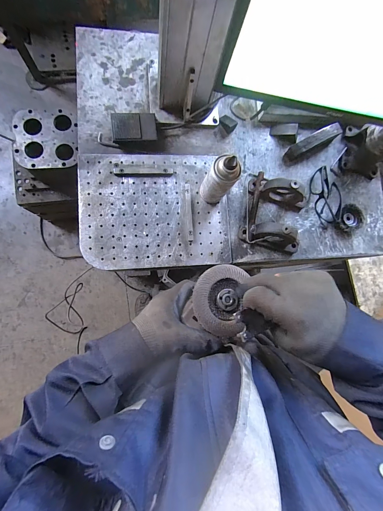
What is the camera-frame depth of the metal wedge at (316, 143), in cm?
65.3
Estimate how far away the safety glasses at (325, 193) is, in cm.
65.3
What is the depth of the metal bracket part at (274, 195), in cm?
59.4
